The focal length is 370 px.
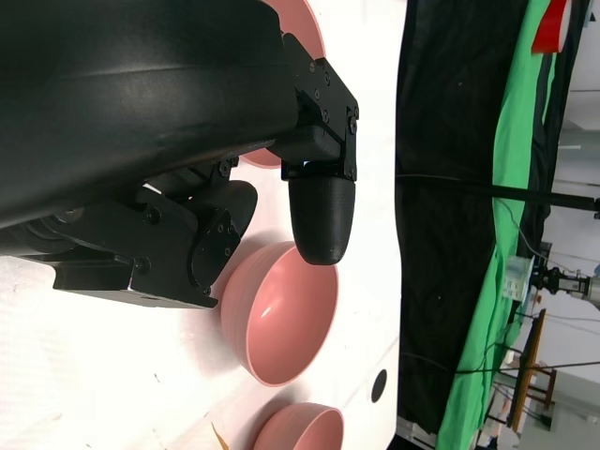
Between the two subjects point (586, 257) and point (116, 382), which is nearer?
point (116, 382)

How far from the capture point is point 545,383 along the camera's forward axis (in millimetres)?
1192

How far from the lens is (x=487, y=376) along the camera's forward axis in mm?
1066

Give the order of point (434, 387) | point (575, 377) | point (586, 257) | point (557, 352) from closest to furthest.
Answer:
point (434, 387)
point (575, 377)
point (586, 257)
point (557, 352)

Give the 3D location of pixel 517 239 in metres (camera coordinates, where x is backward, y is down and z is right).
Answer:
(-0.995, 0.039, 0.575)

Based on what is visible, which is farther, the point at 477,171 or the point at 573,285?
the point at 573,285

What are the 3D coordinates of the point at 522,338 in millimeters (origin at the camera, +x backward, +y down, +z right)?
(-1348, 417, 797)

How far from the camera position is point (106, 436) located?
0.242 meters

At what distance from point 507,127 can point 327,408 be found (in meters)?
0.631

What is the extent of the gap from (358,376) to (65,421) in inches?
17.12

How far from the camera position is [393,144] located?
1.795 feet

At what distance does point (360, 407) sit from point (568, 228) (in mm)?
1682

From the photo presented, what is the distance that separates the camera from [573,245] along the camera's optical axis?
1.772 meters

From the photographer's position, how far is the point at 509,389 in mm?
1463

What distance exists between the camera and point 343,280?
48.3cm

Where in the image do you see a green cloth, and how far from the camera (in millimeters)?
(512, 245), 924 millimeters

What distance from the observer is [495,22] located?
2.212 ft

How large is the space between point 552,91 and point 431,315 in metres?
0.674
